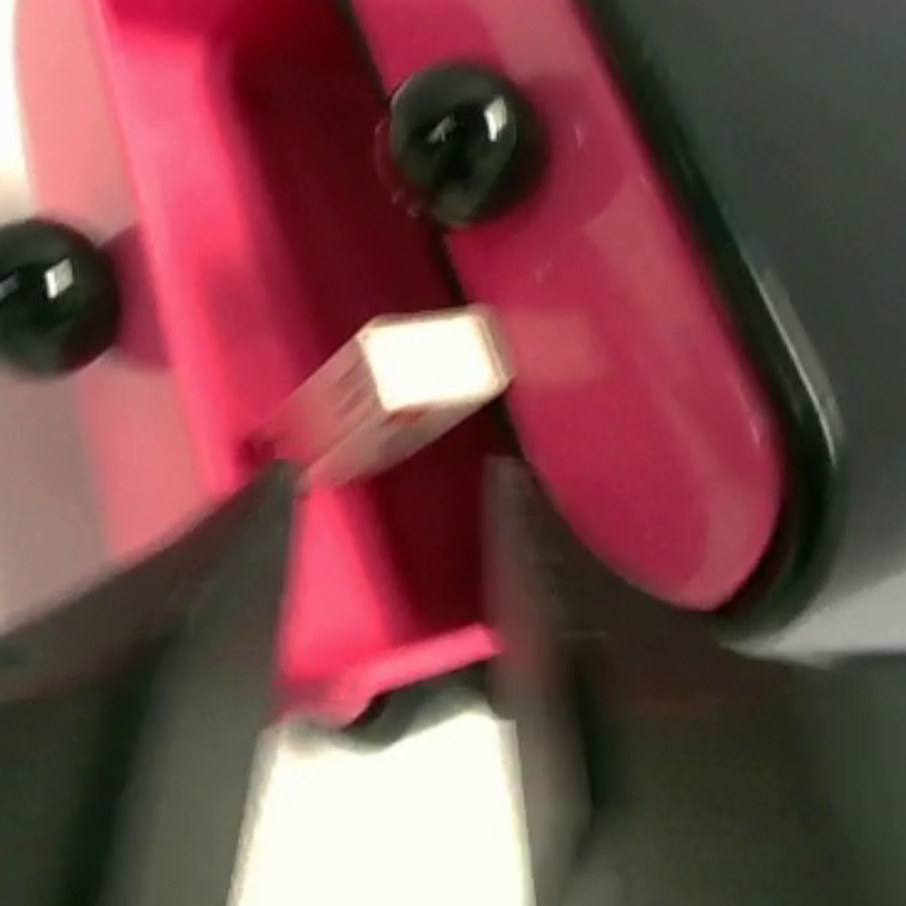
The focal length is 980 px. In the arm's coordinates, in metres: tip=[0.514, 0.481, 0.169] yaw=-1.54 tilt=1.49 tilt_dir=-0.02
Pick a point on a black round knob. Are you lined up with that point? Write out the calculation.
Black round knob: at (38, 286)
Going straight down, the gripper lands at: (94, 695)
Gap right in the picture: about -0.053 m
Gap up in the picture: about 0.039 m
Picture right, in the arm's axes = (cos(yaw), sin(yaw)) = (cos(-1.54), sin(-1.54)) = (0.031, -1.000)
Picture up, in the arm's axes = (-sin(yaw), cos(yaw)) = (1.000, 0.031)
Move = gap right * picture right + gap up * picture up = -0.053 * (0.031, -1.000) + 0.039 * (1.000, 0.031) = (0.037, 0.054) m
Target = tip + move = (0.514, 0.481) + (0.037, 0.054) = (0.551, 0.535) m
Distance to move = sqrt(0.037^2 + 0.054^2) = 0.065 m
Lined up (within 0.02 m)? 0.065 >= 0.02, so no
